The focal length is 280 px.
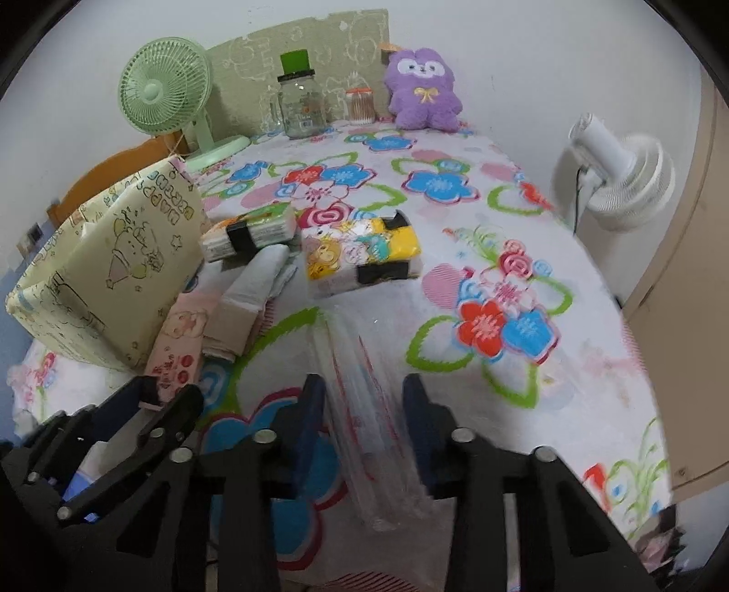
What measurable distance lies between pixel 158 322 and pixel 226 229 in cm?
8.7

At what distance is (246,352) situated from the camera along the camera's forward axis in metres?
0.16

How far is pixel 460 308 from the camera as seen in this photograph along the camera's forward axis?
0.537ft

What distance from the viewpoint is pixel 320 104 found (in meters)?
0.43

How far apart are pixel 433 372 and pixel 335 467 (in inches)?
2.69

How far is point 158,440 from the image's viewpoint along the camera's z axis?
7.8cm

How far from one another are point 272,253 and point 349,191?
0.13 metres

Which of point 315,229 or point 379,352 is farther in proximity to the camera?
point 315,229

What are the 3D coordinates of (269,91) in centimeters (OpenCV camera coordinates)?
(-21.9, -52.3, 48.7)

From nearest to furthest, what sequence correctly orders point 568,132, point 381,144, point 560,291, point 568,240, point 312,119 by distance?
point 560,291
point 568,240
point 381,144
point 312,119
point 568,132

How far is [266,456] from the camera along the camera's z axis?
70 mm

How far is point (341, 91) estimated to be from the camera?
0.49 meters

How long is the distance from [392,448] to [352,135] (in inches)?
19.62

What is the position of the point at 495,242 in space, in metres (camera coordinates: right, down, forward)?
(0.107, -0.056, 0.201)

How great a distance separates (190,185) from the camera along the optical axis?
19.3 cm

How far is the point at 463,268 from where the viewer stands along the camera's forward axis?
186 millimetres

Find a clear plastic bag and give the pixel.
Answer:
(369, 410)

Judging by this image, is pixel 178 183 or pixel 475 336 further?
pixel 178 183
